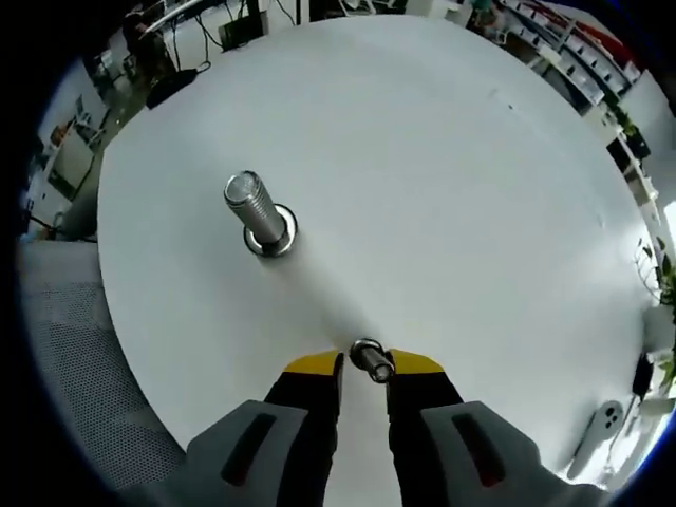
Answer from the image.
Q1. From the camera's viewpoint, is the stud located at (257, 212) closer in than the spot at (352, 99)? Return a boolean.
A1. True

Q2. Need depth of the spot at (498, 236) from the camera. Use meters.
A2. 0.167 meters

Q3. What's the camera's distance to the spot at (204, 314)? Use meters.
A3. 0.131 meters

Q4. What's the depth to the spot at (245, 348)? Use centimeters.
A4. 12.8 centimeters

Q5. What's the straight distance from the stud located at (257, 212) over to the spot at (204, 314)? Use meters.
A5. 0.094 meters

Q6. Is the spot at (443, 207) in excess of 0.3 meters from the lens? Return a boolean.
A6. False

